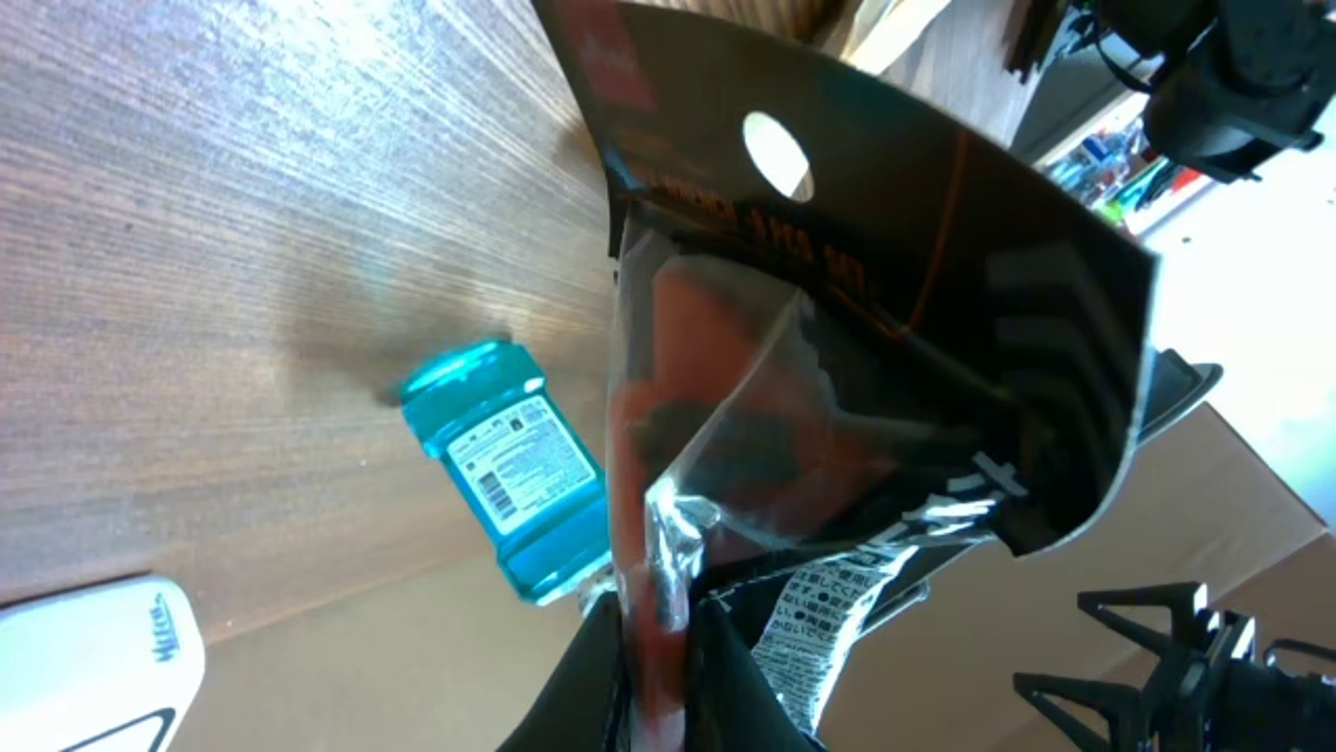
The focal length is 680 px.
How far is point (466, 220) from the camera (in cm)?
27.1
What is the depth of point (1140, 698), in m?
0.382
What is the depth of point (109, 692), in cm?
30.2
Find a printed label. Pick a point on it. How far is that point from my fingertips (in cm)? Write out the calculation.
Where the fingertips would meet: at (659, 623), depth ≈ 9.5 cm
Printed label: at (516, 456), depth ≈ 35.6 cm
Forward = object depth − fingertip depth = 35.6 − 9.5 = 26.1 cm
Right of the fingertips ≈ -7.6 cm
Down from the fingertips ≈ 0.8 cm
Total distance = √(forward² + right² + down²) = √(26.1² + (-7.6)² + 0.8²) = 27.2 cm
